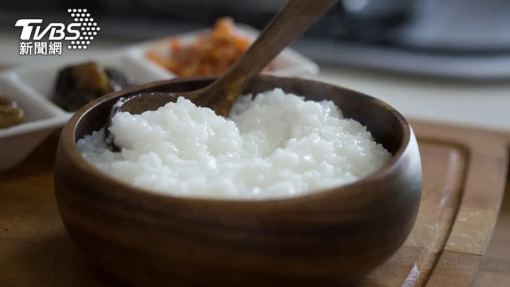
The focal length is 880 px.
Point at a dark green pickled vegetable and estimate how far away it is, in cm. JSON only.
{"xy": [86, 84], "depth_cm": 48.4}
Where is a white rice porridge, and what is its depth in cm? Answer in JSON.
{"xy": [238, 148], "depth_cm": 37.3}
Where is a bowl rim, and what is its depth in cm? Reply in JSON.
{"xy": [156, 194], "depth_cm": 33.0}
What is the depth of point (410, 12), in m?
0.632
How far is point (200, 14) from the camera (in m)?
0.690
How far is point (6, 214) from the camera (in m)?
0.405
